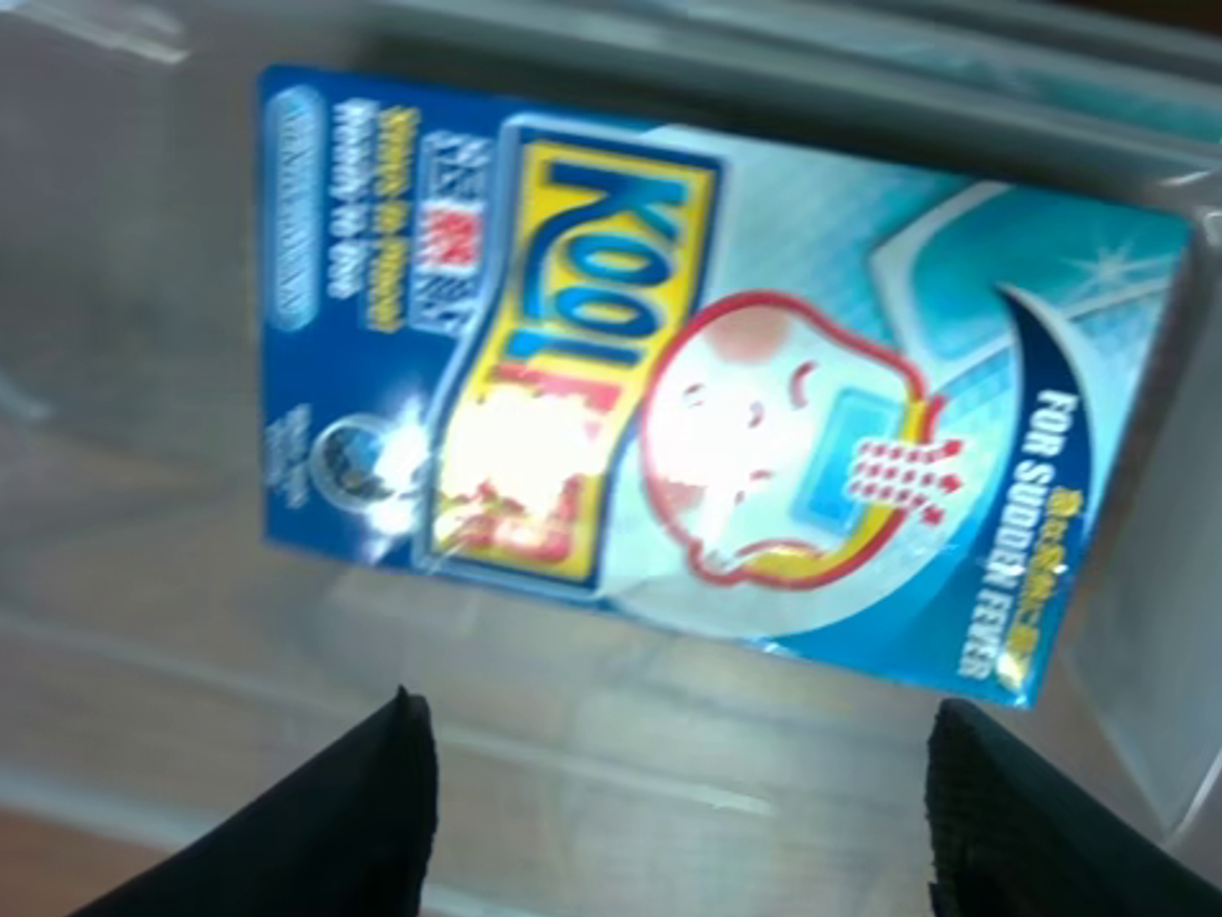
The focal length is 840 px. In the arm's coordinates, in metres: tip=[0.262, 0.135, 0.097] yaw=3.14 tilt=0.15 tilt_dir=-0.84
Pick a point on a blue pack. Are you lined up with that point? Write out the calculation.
Blue pack: pixel (702, 376)
Going straight down, the gripper lands at: (730, 463)
Gap right in the image ≈ -0.004 m
Gap up in the image ≈ 0.028 m
Image right, in the arm's axes = (cos(yaw), sin(yaw)) = (cos(3.14), sin(3.14)) = (-1.000, 0.002)
Image up, in the arm's axes = (-sin(yaw), cos(yaw)) = (-0.002, -1.000)
Move = gap right × image right + gap up × image up = -0.004 × (-1.000, 0.002) + 0.028 × (-0.002, -1.000) = (0.004, -0.028) m
Goal = tip + move = (0.262, 0.135) + (0.004, -0.028) = (0.266, 0.107) m
Distance to move = √(0.004² + (-0.028)²) = 0.028 m
Lined up (within 0.02 m)? 0.028 ≥ 0.02, so no
